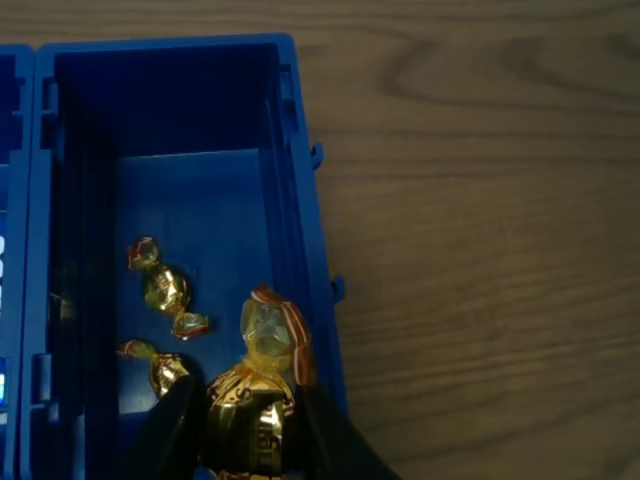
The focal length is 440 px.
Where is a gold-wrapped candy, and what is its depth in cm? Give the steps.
Pixel: (166, 284)
Edges: (136, 241), (192, 336)
Size in the image = sqrt((192 - 136)**2 + (336 - 241)**2) = 110 px
True size ~ 5.6 cm
Depth = focal length * true size / size in the image = 440 * 5.6 / 110 = 22.4 cm
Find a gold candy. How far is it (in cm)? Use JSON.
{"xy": [251, 426], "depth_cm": 8.0}
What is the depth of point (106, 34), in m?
0.268
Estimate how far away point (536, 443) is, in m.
0.218
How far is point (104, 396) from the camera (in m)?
0.187
